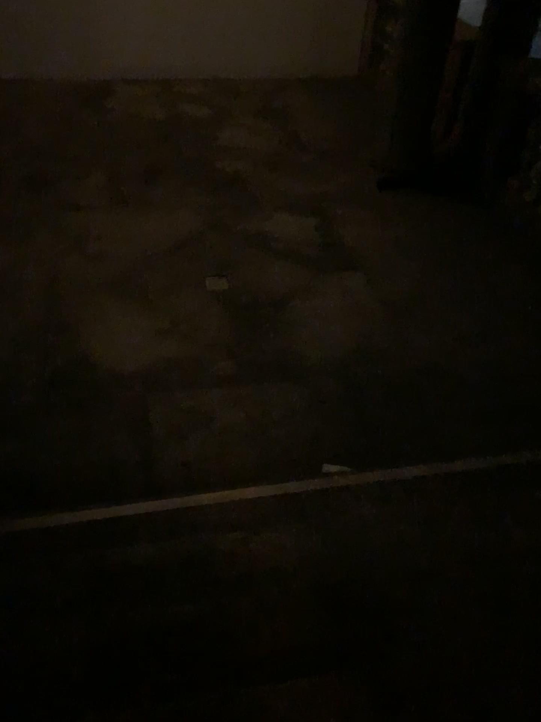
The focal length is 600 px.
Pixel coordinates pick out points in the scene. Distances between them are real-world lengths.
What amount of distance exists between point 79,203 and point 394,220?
2434 millimetres

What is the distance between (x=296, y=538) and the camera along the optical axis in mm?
2098

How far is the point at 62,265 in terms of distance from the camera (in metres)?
3.88

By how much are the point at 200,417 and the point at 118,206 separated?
2.33 m

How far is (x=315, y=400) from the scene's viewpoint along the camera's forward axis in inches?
120

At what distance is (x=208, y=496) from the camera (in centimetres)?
244

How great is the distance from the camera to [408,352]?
11.2 feet

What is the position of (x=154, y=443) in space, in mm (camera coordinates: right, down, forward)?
(-532, 416, 2768)

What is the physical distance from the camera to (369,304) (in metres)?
3.74

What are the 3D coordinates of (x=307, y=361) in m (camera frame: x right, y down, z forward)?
(0.21, 0.04, 3.29)

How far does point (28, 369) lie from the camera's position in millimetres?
3115

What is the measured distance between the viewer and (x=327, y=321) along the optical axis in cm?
357

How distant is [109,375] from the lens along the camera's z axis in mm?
3107

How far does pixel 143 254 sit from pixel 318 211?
1452 millimetres

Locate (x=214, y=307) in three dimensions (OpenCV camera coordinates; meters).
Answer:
(-0.34, -0.28, 3.62)
